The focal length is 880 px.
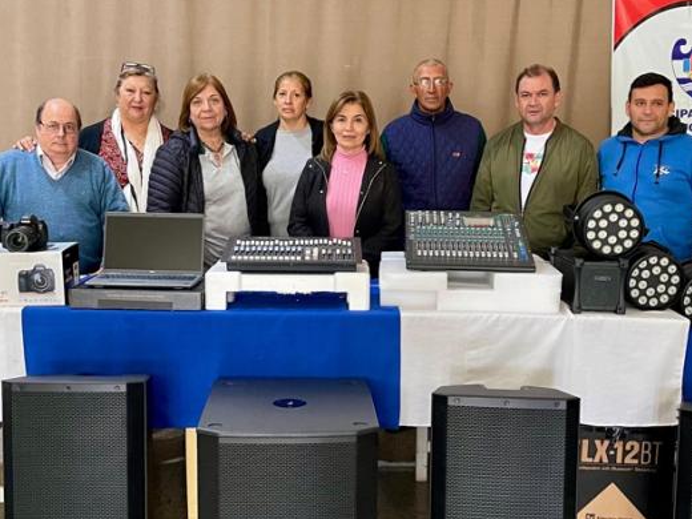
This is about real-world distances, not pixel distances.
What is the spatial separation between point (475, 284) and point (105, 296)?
110 centimetres

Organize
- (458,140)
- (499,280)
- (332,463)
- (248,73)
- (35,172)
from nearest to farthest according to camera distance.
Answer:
(332,463) → (499,280) → (35,172) → (458,140) → (248,73)

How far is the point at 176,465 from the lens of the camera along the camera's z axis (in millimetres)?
3537

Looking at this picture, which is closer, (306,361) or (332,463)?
(332,463)

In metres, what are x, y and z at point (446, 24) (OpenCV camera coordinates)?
(0.52, -1.21, 4.57)

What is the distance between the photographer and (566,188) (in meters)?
3.61

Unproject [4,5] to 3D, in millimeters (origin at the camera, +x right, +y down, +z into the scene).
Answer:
(-1731, -1285, 4516)

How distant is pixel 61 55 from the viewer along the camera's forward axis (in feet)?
14.9

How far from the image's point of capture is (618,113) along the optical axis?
4.53 meters

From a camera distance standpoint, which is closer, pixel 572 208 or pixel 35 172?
pixel 572 208

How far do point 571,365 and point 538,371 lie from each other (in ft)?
0.32

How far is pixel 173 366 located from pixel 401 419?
0.69m

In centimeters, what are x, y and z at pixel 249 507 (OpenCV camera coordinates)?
(-23, 58, 205)

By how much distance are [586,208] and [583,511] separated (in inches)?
39.7

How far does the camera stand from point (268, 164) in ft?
12.5

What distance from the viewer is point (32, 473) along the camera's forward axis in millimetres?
2302

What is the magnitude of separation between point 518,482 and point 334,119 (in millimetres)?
1768

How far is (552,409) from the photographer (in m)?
2.18

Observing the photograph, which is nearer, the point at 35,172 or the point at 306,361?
the point at 306,361

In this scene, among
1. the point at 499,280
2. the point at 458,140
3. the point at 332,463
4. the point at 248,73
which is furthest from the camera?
the point at 248,73

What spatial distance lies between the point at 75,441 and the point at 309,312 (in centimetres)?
74

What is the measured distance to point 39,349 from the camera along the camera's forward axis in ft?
8.44

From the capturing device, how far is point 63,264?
2.63m
